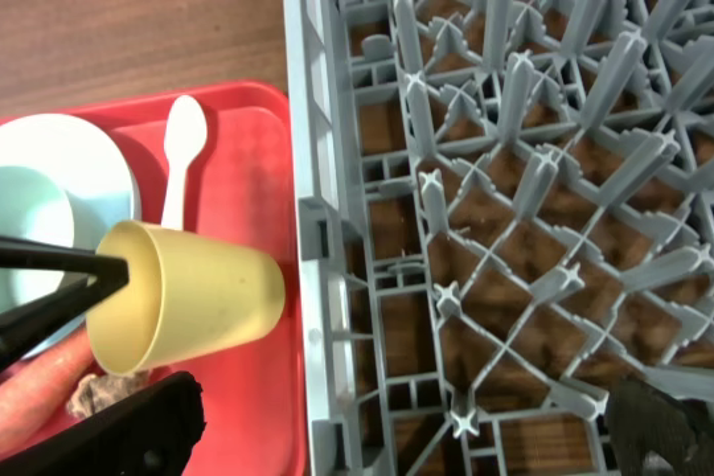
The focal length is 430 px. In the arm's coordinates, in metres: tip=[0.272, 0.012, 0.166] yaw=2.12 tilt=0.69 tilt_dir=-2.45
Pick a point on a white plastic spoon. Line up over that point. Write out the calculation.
White plastic spoon: at (185, 139)
Where the gripper would land: (436, 364)
Error right in the image ≈ -0.183 m
Error up in the image ≈ 0.157 m
Image right, in the arm's axes = (cos(yaw), sin(yaw)) = (cos(2.12), sin(2.12)) = (-0.522, 0.853)
Image up, in the arm's axes = (-sin(yaw), cos(yaw)) = (-0.853, -0.522)
Move = error right × image right + error up × image up = -0.183 × (-0.522, 0.853) + 0.157 × (-0.853, -0.522) = (-0.038, -0.238) m
Target = tip + move = (0.272, 0.012) + (-0.038, -0.238) = (0.234, -0.226) m
Distance to move = √((-0.038)² + (-0.238)²) = 0.241 m
Lined up already (within 0.02 m)? 0.241 ≥ 0.02, so no
